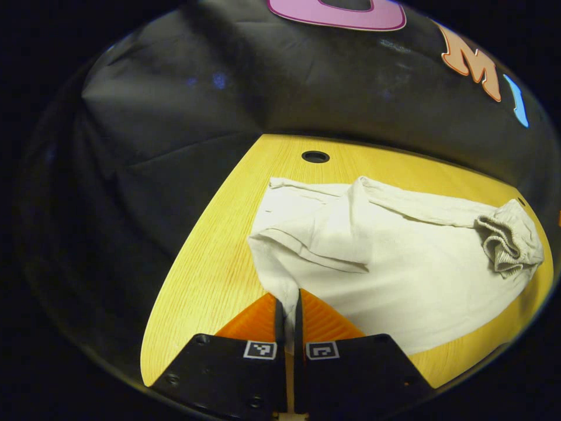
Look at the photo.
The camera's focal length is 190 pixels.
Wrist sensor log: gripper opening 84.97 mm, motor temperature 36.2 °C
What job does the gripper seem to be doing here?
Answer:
It seems to be handling a pale garment, perhaps to fold or straighten it.
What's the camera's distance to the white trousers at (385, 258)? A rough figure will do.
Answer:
approximately 162mm
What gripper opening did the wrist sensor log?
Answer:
84.97 mm
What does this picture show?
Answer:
It shows a robot-style gripper pinching an off-white garment laid out on a light wooden table in front of a dark backdrop.
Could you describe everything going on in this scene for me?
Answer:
A two-fingered gripper with orange pads and small square markers is holding part of a pale, off-white piece of fabric that looks like a garment. The fabric is spread over a light wooden table, bunched up at its right end. Behind the table hangs a dark sheet with a few colourful letter shapes near the top.
